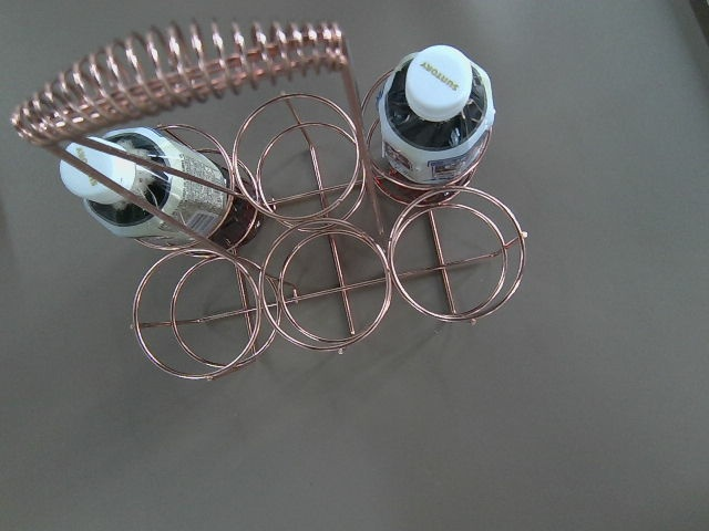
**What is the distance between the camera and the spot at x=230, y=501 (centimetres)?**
44.4cm

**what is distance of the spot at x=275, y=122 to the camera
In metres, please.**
0.464m

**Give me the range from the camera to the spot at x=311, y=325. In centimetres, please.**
44.9cm

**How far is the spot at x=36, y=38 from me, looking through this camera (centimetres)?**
49.0cm

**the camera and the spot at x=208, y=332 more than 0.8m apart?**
no

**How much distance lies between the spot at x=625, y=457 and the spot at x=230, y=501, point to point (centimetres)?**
33.2cm

